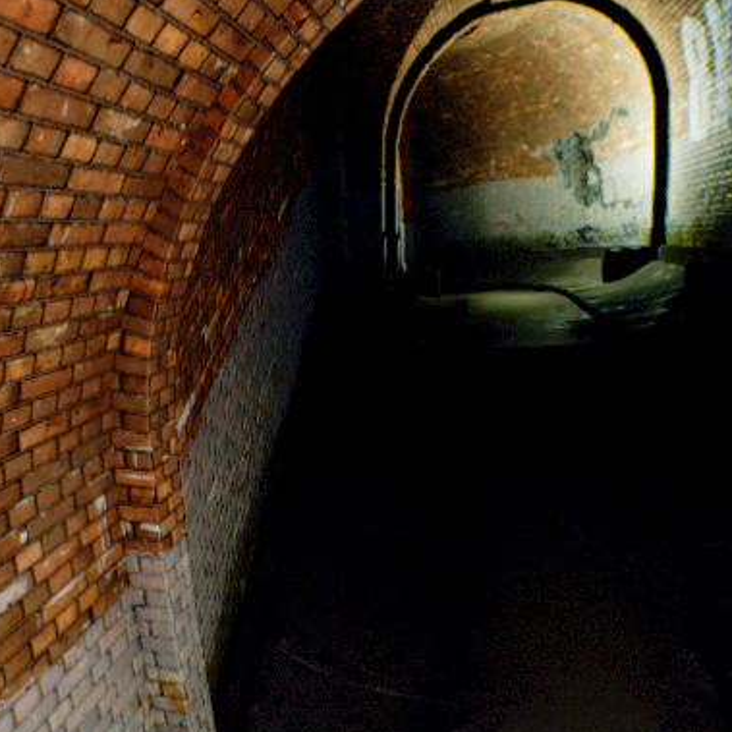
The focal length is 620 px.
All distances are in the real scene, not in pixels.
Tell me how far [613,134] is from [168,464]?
1286 cm

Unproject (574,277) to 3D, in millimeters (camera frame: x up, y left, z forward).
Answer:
(1644, -4032, 13640)

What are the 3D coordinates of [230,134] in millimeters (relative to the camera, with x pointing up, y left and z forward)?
(857, 533, 2422)

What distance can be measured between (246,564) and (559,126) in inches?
512

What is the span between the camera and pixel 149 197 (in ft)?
7.69

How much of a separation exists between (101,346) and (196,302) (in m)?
1.27

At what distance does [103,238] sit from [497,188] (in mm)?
14751

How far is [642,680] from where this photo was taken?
421cm

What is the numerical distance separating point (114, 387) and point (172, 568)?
0.96 meters

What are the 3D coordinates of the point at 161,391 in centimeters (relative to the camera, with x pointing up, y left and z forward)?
(-12, 95, 273)

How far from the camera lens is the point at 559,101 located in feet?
47.3

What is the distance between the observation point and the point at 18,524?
6.74ft

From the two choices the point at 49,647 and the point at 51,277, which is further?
the point at 49,647

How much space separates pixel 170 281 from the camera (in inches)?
102

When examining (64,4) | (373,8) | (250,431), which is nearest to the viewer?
(64,4)

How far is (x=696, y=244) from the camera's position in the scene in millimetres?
9928

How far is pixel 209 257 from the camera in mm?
3877

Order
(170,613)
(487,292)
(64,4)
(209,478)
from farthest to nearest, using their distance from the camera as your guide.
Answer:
(487,292) > (209,478) > (170,613) > (64,4)

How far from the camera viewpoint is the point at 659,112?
1129cm

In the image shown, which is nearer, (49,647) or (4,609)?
(4,609)

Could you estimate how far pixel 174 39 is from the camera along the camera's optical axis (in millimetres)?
1862

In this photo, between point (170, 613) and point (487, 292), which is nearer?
point (170, 613)

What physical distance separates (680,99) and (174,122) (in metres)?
10.3
